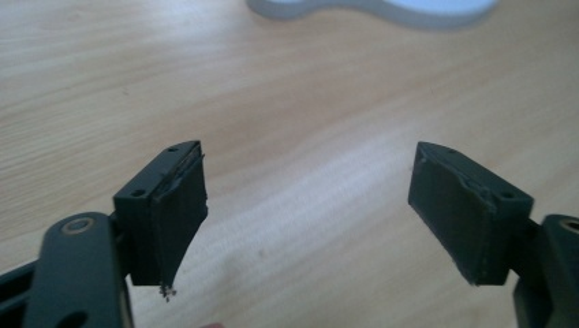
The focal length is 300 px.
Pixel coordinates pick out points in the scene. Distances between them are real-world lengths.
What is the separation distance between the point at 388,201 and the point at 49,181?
0.623 ft

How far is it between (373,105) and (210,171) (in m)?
0.117

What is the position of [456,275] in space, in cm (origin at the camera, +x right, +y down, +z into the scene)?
(8.7, 5.8, 15.4)

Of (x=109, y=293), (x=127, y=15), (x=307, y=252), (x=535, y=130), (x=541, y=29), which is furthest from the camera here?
(x=541, y=29)

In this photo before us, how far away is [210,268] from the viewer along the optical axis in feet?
0.483

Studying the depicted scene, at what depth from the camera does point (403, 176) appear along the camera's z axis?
7.06 inches

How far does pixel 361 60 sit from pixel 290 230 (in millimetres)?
142

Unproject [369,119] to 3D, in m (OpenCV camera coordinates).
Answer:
(0.053, -0.030, 0.198)

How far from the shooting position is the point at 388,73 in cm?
22.0

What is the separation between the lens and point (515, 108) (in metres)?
0.213

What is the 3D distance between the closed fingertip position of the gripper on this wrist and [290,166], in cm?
7.0

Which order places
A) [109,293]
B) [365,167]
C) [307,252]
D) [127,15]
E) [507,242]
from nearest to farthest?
1. [109,293]
2. [507,242]
3. [307,252]
4. [365,167]
5. [127,15]

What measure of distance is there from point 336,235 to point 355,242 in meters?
0.011

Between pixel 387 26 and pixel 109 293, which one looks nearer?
pixel 109 293

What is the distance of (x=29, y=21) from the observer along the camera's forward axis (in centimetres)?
21.7

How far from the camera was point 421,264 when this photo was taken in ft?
0.511

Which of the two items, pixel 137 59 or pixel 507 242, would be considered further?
pixel 137 59

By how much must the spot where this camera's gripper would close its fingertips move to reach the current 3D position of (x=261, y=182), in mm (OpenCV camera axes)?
(-21, 15, 63)

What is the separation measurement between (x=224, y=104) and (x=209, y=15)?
9.2 centimetres

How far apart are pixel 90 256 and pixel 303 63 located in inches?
7.48

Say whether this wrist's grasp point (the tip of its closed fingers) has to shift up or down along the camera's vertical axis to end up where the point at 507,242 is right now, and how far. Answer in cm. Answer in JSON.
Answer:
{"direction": "down", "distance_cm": 2.4}

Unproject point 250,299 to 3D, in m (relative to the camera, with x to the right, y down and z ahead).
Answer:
(-0.019, 0.065, 0.142)

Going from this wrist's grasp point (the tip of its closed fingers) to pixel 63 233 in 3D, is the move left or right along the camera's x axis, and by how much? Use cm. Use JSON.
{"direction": "left", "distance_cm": 5.7}

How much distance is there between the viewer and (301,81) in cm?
21.0

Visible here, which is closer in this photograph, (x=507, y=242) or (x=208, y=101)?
(x=507, y=242)

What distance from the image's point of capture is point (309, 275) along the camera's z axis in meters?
0.149

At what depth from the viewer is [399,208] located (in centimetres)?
17.0
